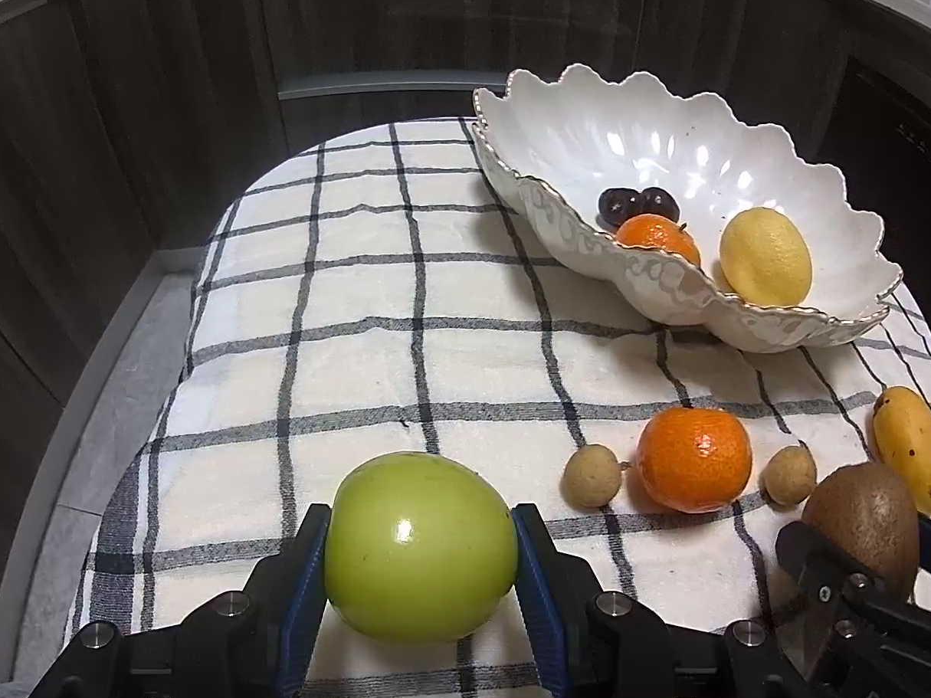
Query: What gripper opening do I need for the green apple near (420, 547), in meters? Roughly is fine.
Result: About 0.04 meters.
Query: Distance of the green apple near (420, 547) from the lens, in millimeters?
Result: 90 millimeters or so.
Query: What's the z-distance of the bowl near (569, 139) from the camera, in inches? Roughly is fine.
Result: 12 inches.
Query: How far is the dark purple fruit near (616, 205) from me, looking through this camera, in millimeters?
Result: Approximately 244 millimeters.
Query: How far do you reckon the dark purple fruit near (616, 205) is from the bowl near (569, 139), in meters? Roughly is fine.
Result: Estimated: 0.10 meters.
